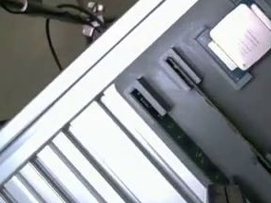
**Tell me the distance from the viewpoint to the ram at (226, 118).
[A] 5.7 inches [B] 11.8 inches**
B

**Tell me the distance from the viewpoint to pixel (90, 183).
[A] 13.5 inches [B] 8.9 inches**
A

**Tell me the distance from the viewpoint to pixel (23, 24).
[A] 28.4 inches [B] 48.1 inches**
B

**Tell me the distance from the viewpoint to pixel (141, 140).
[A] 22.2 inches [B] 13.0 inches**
B

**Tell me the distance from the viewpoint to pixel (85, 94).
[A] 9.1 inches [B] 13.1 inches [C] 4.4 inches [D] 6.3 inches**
B

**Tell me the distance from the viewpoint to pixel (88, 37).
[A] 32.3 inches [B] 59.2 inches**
A

